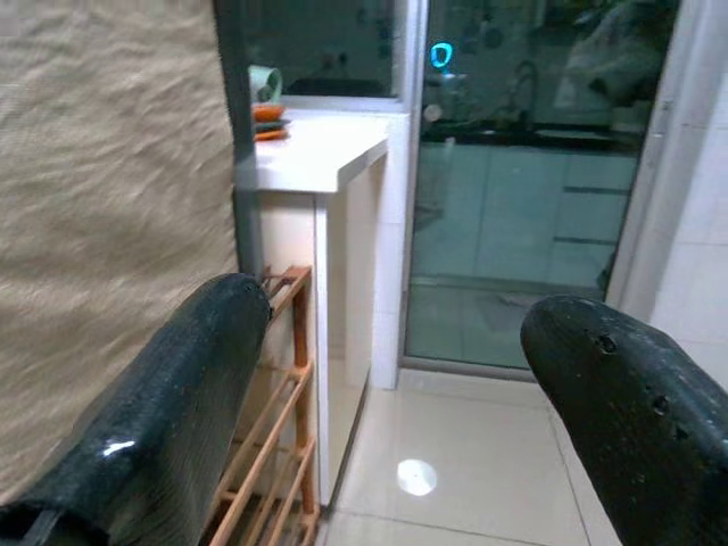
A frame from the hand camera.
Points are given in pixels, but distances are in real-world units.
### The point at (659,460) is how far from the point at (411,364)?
roughly 50.5 in

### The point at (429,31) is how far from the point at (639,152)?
roughly 21.9 in

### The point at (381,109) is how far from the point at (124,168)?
roughly 31.4 in

